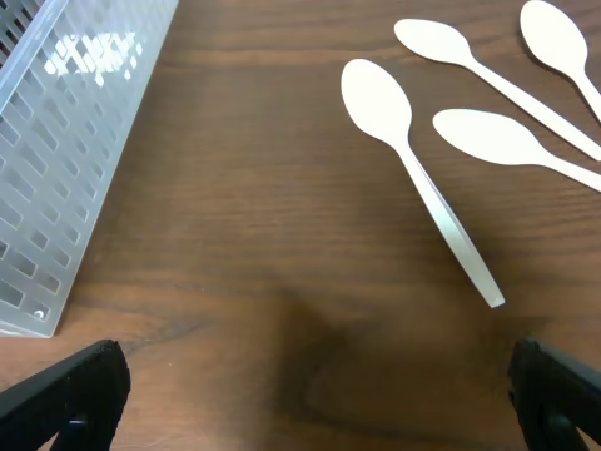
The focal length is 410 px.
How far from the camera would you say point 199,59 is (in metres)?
0.297

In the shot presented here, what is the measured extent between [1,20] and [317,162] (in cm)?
26.7

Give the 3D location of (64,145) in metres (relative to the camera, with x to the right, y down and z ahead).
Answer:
(-0.117, -0.039, 0.203)

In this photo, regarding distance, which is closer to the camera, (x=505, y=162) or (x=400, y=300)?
(x=400, y=300)

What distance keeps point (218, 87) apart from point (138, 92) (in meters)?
0.054

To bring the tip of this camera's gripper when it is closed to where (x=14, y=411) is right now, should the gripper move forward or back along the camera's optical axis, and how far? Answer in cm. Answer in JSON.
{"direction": "back", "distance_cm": 3.2}

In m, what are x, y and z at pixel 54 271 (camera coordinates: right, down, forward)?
(-0.120, 0.022, 0.200)

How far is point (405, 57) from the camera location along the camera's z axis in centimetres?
27.9

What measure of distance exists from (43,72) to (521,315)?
0.244 m

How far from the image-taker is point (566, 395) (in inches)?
2.89

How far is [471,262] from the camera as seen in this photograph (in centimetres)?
19.8

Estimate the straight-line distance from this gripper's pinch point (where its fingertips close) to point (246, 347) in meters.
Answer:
0.100

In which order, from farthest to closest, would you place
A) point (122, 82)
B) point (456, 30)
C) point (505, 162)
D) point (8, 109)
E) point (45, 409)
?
point (456, 30), point (122, 82), point (505, 162), point (8, 109), point (45, 409)

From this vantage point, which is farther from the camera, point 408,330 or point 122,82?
point 122,82

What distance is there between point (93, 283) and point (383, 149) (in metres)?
0.176

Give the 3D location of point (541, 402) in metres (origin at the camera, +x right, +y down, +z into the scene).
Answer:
(0.049, 0.036, 0.081)

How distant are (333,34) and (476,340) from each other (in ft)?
0.763

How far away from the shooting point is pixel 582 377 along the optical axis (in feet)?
0.231

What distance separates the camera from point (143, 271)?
21.4cm

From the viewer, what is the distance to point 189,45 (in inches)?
12.08

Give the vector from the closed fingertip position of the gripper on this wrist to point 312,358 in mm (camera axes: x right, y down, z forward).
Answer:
(3, 26, 88)

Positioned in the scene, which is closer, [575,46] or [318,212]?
[318,212]

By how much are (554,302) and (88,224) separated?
0.791 ft

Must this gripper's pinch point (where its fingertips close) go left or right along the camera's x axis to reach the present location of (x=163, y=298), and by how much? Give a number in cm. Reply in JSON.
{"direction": "left", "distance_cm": 7.1}

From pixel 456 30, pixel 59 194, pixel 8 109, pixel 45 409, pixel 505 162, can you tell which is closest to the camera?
pixel 45 409

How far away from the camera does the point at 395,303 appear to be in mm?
192

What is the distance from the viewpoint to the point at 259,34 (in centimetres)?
30.6
